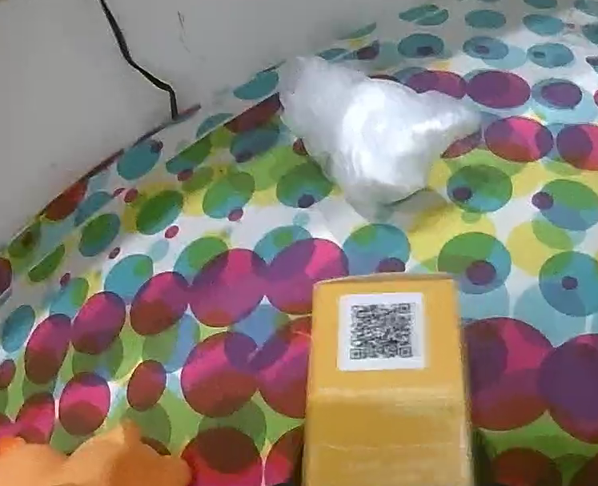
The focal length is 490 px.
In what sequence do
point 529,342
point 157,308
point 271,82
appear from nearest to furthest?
point 529,342, point 157,308, point 271,82

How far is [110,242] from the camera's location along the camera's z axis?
0.214 metres

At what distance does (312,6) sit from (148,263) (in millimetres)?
160

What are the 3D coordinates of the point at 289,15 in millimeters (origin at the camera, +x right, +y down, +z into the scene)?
(-10, -123, 248)

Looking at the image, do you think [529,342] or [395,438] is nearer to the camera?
[395,438]

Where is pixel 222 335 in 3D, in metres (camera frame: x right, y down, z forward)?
(-0.027, 0.031, 0.166)

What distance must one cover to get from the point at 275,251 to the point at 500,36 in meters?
0.167

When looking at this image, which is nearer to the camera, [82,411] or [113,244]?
[82,411]

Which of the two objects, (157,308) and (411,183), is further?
(157,308)

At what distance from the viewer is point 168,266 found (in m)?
0.194

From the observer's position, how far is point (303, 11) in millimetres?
250

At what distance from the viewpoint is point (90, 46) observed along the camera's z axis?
21.1 cm

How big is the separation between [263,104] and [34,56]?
4.69 inches

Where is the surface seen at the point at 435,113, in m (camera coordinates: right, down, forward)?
(0.041, -0.042, 0.147)

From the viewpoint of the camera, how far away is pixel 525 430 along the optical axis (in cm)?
11.7

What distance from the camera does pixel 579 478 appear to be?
10.4 cm

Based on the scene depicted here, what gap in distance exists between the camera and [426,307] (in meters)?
0.095

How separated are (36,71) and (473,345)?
0.224 m

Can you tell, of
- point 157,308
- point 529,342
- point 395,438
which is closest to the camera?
point 395,438

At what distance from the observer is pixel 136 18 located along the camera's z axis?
213 millimetres

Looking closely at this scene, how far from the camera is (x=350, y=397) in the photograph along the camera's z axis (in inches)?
3.44

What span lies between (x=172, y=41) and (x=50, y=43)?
0.062 metres
